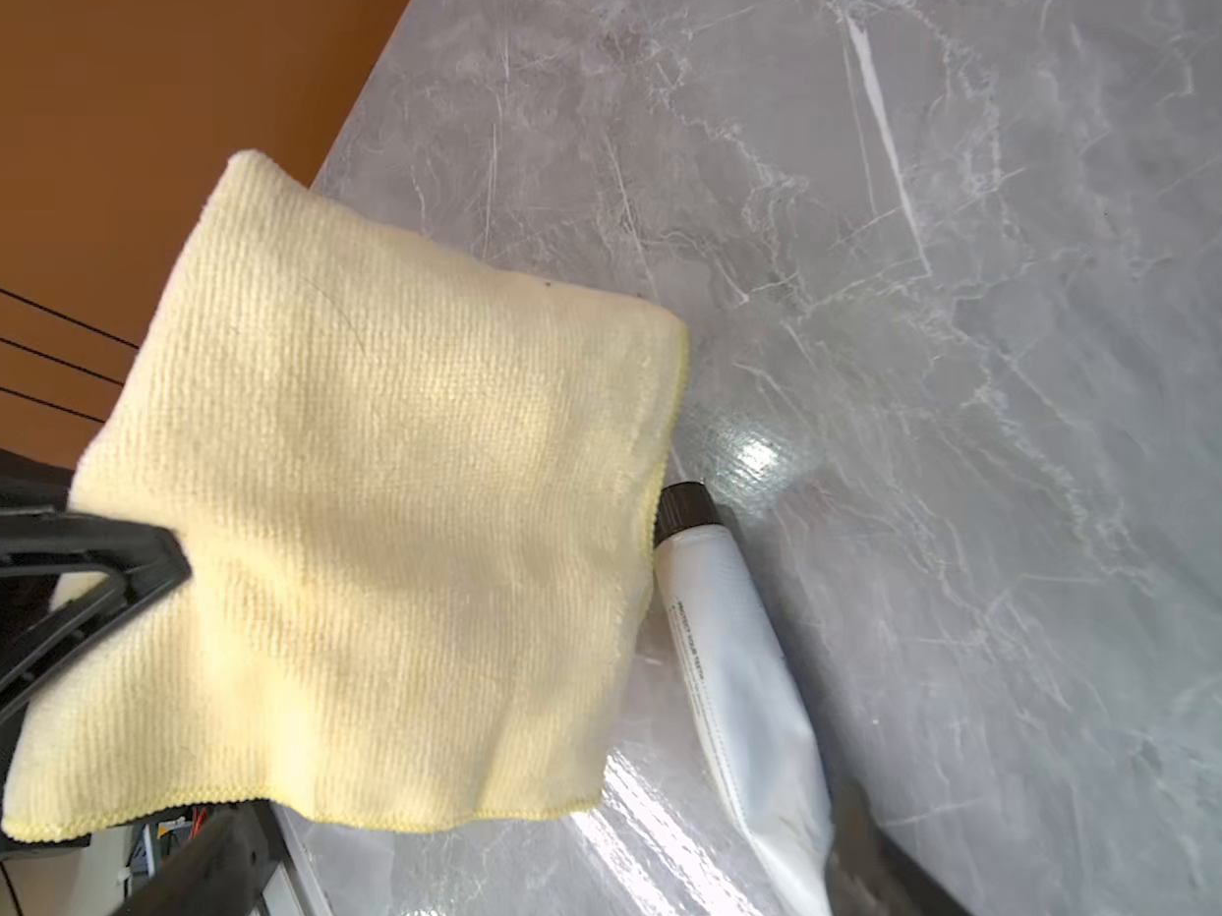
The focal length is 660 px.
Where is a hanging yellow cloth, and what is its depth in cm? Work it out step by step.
Location: (392, 507)
Edge pixels: (74, 481), (648, 603)
Size in pixels = √((648 - 74)² + (603 - 481)²) = 587 px
Real size ≈ 15.4 cm
Depth = focal length × real size / size in pixels = 660 × 15.4 / 587 = 17.3 cm
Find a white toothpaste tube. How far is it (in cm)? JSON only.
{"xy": [739, 651], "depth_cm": 23.7}
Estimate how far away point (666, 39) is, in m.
0.370
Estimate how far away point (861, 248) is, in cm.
26.9
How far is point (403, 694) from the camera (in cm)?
17.5
